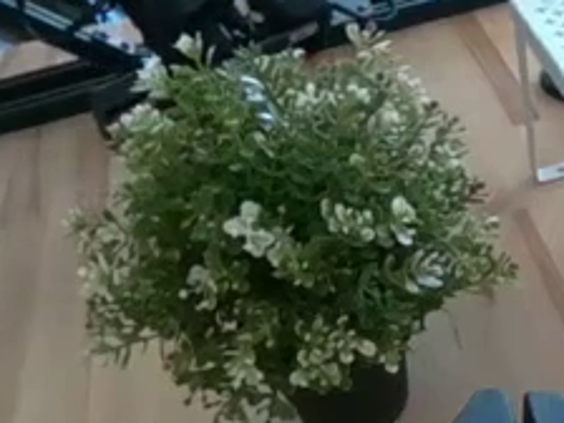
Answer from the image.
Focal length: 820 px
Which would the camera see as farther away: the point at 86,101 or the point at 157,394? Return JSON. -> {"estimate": "point at 86,101"}
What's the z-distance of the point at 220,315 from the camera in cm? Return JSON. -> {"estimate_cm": 34.5}
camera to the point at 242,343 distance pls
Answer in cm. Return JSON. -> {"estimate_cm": 33.9}
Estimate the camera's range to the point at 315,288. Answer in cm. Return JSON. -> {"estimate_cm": 32.9}
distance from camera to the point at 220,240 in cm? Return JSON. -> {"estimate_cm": 33.2}
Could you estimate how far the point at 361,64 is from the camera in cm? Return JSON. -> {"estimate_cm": 35.9}
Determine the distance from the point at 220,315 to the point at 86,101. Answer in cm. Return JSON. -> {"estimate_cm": 53.6}
